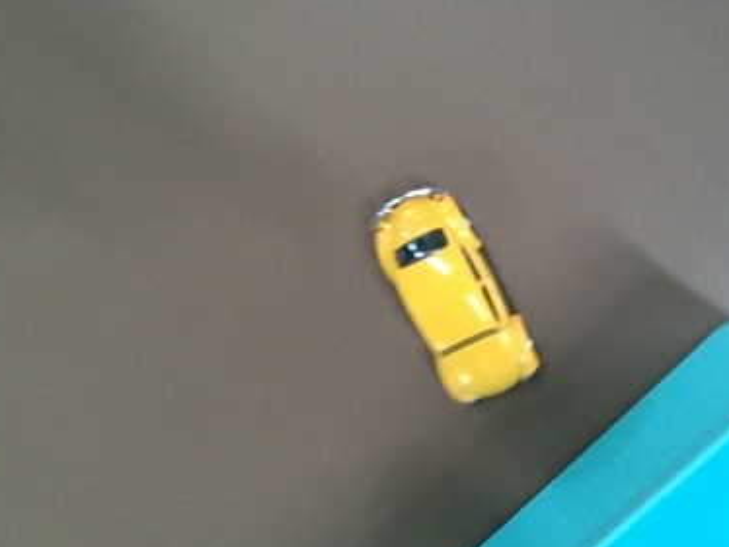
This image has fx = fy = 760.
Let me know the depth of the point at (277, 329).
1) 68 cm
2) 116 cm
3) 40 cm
3

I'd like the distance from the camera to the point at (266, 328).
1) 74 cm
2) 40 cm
2

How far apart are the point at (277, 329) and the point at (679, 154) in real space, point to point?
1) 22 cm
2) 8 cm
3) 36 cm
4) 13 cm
1

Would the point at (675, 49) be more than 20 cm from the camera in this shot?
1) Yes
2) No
1

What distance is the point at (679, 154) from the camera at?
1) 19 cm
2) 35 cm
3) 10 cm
2

